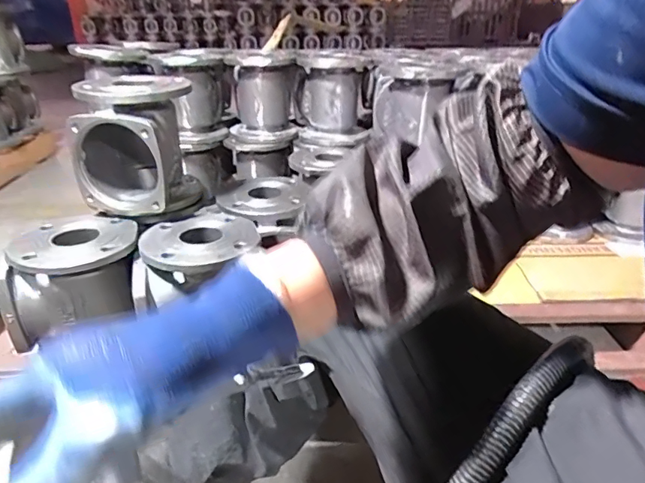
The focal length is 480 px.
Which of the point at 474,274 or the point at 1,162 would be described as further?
the point at 1,162

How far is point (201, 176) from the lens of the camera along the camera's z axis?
1336mm

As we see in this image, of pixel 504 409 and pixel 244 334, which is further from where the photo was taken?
pixel 504 409

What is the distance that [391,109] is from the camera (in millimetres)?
1029

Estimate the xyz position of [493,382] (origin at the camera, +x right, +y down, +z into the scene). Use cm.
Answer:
(12.7, 10.5, 35.7)

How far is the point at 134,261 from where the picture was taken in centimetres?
70.4

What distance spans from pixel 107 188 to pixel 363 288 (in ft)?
2.269

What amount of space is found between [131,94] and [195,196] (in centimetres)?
20.1

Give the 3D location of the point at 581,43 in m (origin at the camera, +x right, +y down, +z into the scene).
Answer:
(0.127, -0.097, 0.236)

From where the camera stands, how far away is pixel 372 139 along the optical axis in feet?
3.833

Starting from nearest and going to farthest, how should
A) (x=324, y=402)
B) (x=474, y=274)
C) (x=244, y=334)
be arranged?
1. (x=244, y=334)
2. (x=474, y=274)
3. (x=324, y=402)

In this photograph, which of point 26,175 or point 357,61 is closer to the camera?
point 357,61

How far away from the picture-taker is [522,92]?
0.271m

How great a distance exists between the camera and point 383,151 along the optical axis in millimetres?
310

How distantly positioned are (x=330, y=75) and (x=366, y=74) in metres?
0.276

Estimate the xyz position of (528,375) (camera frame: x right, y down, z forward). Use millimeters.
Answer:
(147, 95, 342)

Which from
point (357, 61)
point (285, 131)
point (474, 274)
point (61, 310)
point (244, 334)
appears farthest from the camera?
point (285, 131)

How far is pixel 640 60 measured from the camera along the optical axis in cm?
21.2

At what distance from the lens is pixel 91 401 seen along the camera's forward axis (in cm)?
20.5

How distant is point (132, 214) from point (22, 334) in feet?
0.782

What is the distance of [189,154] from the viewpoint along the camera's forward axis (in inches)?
48.37

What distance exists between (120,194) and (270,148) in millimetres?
517

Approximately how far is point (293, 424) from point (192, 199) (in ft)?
1.509
